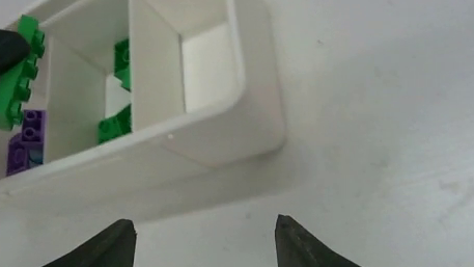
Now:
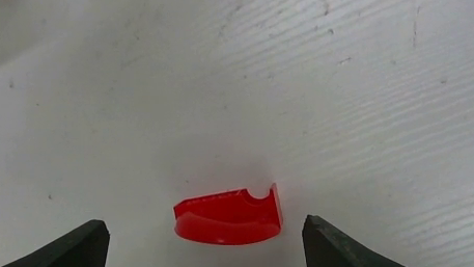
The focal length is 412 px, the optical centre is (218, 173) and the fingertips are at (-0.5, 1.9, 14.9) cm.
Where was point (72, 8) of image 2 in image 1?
[313, 173]
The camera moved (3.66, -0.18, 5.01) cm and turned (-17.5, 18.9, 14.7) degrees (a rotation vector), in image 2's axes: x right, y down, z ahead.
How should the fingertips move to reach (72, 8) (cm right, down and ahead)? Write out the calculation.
Match in image 1: (313, 173)
Lens distortion: small
Without the rotation = (313, 173) rotated by (17.5, -18.9, -14.7) degrees = (157, 37)
Disparity in x = 157 - 72 = 85 px
Pixels from centre = 157 - 218 = -61 px
Depth = (focal length * move right - pixels from centre * move ahead) / disparity = (412 * 3.66 - (-61) * 5.01) / 85 = (1507.92 - (-305.61)) / 85 = 1813.53 / 85 = 21.3 cm
Right of the camera = (x - centre x) * depth / focal length = (72 - 218) * 21.3 / 412 = -7.5 cm
Down from the camera = (y - centre y) * depth / focal length = (8 - 173) * 21.3 / 412 = -8.5 cm
Offset = (right, down, depth) - fingertips = (-7.5, -8.5, 21.3) - (-0.5, 1.9, 14.9) = (-7.0, -10.4, 6.4) cm
Between the fingers? no
